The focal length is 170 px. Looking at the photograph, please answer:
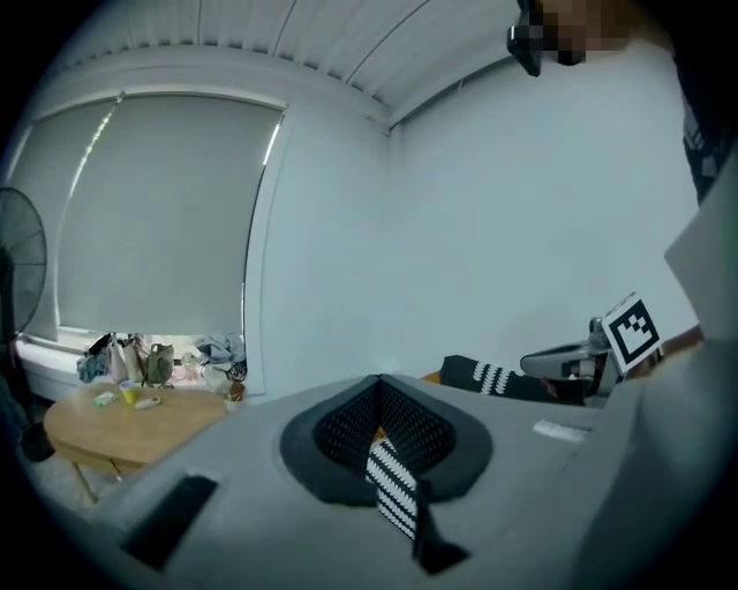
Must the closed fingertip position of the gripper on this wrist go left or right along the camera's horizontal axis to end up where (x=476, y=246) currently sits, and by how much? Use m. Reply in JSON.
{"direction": "right", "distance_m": 0.571}

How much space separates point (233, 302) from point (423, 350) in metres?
1.28

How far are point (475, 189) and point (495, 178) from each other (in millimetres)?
134

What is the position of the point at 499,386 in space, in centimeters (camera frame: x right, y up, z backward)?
(60.2, -44.4, -65.7)

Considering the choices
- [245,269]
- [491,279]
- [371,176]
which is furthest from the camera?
[371,176]

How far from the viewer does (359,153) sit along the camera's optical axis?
1.24 meters

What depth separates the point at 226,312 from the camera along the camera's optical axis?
2.956ft

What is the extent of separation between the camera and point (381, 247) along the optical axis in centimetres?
140.0

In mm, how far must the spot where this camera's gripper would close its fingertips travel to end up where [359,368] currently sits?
1345

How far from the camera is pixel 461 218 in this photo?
93.7 cm

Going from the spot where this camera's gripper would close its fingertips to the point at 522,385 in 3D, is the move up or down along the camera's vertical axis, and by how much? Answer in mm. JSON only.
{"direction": "down", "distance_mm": 366}

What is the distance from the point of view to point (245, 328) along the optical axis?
2.886ft

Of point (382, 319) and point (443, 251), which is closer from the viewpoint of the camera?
point (443, 251)

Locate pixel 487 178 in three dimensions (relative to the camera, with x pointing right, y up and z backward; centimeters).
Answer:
(66.0, 66.8, -78.7)

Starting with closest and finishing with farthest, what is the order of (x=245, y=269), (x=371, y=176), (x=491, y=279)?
1. (x=491, y=279)
2. (x=245, y=269)
3. (x=371, y=176)

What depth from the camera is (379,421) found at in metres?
0.10

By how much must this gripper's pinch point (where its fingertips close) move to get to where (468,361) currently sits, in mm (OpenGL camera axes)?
(514, -318, -731)

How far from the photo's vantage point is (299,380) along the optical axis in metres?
1.07

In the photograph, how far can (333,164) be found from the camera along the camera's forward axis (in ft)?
3.68

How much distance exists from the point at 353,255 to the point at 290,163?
79.8cm

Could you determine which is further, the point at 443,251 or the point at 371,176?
the point at 371,176

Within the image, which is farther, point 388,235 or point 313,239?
point 388,235

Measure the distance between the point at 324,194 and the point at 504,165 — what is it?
1.15 metres

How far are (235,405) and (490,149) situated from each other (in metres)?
2.19

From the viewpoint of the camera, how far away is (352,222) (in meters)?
1.24

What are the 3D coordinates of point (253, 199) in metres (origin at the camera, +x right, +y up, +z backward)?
(-0.792, 0.620, -0.935)

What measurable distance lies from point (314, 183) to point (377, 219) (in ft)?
1.85
